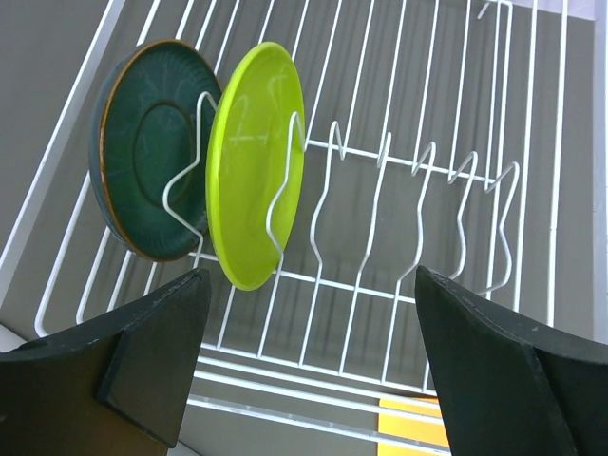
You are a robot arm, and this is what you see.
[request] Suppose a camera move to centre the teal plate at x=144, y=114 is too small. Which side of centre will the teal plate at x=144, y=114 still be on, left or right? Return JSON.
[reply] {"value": "left"}
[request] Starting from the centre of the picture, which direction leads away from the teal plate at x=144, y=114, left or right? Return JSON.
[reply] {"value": "right"}
